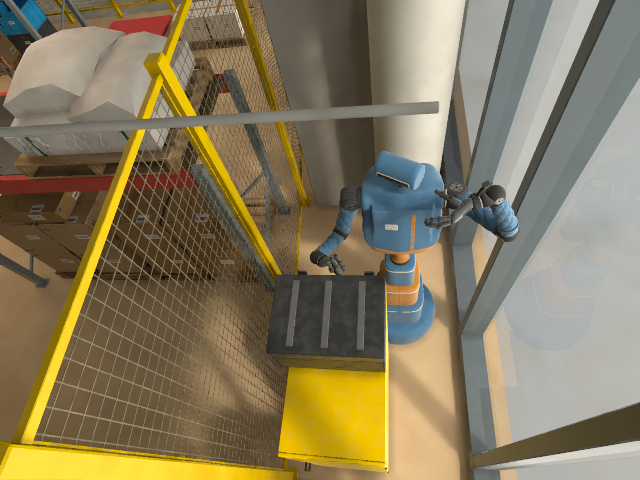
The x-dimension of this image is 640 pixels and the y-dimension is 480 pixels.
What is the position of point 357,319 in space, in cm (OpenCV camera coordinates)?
(15.9, 33.7, 166.5)

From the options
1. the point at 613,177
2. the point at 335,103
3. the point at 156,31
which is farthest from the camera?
the point at 156,31

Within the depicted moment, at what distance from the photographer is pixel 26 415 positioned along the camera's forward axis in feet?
2.596

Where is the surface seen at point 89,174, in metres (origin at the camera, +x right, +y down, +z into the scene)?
(-1.371, -0.390, 2.335)

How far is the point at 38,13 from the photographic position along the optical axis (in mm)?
5706

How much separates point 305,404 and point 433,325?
169.1 cm

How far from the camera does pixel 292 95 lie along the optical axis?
9.284 ft

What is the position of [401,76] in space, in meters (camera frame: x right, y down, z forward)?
(0.431, -0.864, 2.075)

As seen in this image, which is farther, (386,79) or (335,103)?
(335,103)

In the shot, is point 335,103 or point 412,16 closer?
point 412,16

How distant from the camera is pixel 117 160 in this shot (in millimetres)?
2196

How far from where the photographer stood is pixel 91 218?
3.098 metres

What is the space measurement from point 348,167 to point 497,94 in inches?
60.83

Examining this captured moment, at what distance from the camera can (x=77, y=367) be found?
136.62 inches

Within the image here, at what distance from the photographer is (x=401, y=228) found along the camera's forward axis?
1982 millimetres

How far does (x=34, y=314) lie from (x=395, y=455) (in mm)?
3579

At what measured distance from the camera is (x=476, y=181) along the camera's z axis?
8.681 ft

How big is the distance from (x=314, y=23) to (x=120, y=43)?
1136 mm

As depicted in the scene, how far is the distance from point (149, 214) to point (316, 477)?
7.409ft

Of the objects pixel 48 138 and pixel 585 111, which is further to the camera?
pixel 48 138

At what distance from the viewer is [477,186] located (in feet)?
8.821

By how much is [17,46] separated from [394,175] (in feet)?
22.833

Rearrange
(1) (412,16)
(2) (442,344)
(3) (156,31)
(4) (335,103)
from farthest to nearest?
(3) (156,31) > (2) (442,344) > (4) (335,103) > (1) (412,16)
